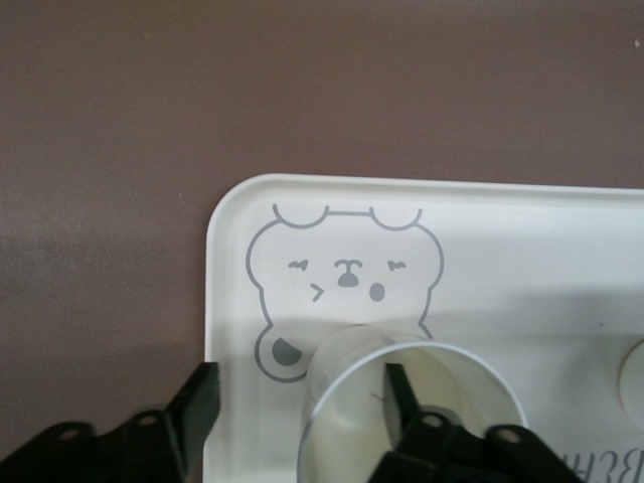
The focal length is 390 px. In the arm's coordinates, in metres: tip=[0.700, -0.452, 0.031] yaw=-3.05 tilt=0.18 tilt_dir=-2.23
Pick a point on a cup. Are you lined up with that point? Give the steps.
Cup: pixel (345, 440)
Spot straight below the gripper: (300, 393)
Error right in the picture ~ 0.025 m
Error up in the picture ~ -0.036 m
Picture right, in the arm's axes = (cos(yaw), sin(yaw)) = (cos(-3.05), sin(-3.05)) = (-0.996, -0.091)
Picture up, in the arm's axes = (-sin(yaw), cos(yaw)) = (0.091, -0.996)
Move = error right * picture right + error up * picture up = 0.025 * (-0.996, -0.091) + (-0.036) * (0.091, -0.996) = (-0.028, 0.034) m
Goal = tip + move = (0.700, -0.452) + (-0.028, 0.034) = (0.672, -0.418) m
Length of the move = sqrt((-0.028)**2 + 0.034**2) = 0.044 m
Lined up (within 0.02 m)? 0.044 >= 0.02, so no
